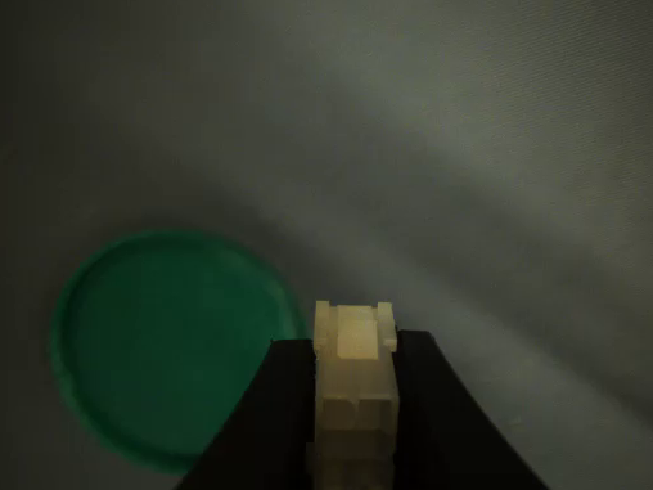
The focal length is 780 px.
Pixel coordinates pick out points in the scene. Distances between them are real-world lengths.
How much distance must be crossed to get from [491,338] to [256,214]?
0.07 metres

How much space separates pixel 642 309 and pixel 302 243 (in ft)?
0.30

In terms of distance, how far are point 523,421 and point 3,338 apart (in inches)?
5.84

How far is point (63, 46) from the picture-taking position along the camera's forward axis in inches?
7.98

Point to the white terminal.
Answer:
(350, 409)

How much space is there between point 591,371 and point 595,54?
0.08 meters

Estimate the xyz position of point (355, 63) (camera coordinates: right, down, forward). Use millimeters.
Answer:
(7, -46, 200)

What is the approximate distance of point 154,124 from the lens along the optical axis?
0.672ft

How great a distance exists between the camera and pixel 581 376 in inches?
8.22

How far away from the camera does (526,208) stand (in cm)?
20.2

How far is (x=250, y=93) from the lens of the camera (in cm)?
20.3

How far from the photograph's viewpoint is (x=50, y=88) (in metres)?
0.20

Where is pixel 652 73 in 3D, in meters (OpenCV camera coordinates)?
(0.080, -0.042, 0.193)

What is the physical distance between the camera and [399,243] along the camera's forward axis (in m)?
0.21

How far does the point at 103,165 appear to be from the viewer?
210mm
